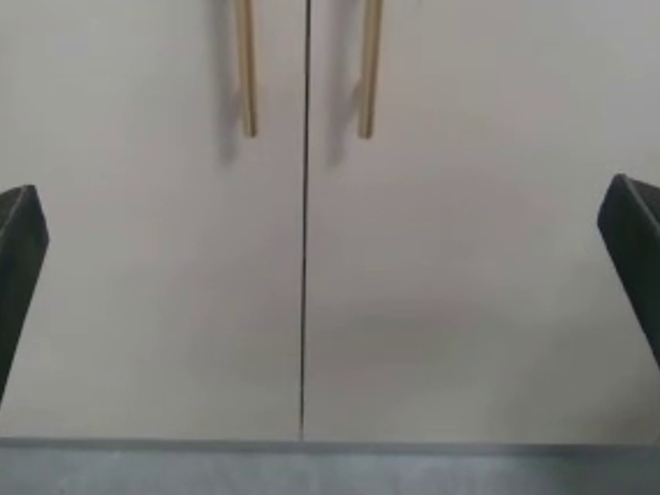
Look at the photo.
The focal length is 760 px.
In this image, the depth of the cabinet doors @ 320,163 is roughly 0.56 metres.
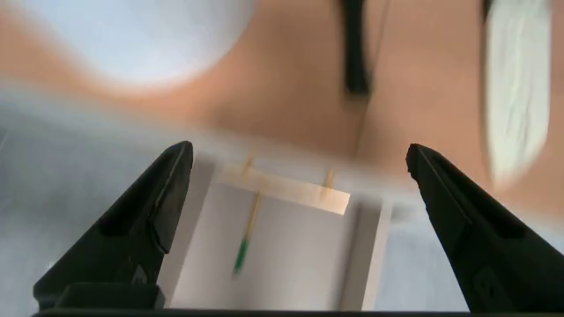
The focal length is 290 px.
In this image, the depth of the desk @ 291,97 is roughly 0.20 metres.
